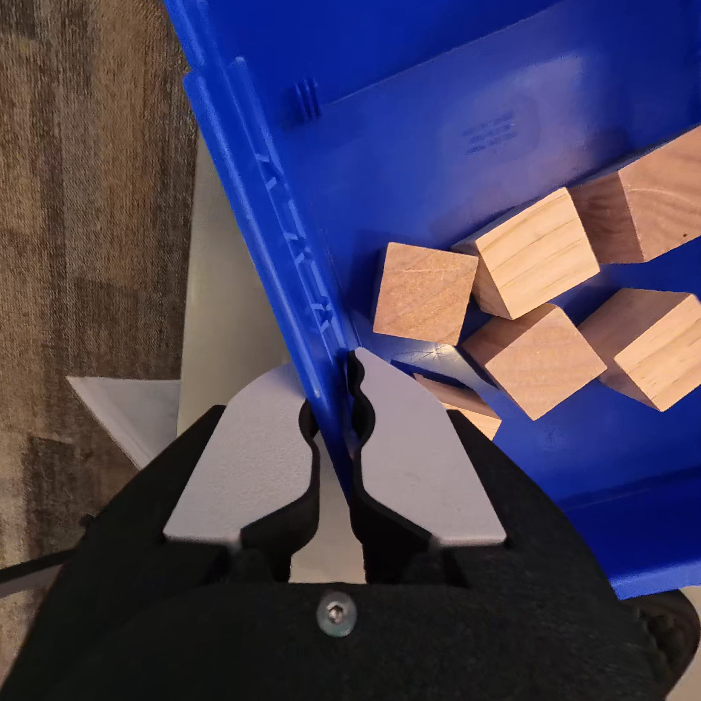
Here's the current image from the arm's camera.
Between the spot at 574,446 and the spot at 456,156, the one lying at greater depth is the spot at 574,446.
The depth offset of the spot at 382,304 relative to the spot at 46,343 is -0.78 metres.
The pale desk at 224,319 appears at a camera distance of 0.19 metres.
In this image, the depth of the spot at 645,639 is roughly 0.22 metres.
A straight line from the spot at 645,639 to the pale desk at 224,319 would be 0.34 metres long.
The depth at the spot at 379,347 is 0.19 metres.
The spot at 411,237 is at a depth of 0.18 metres.
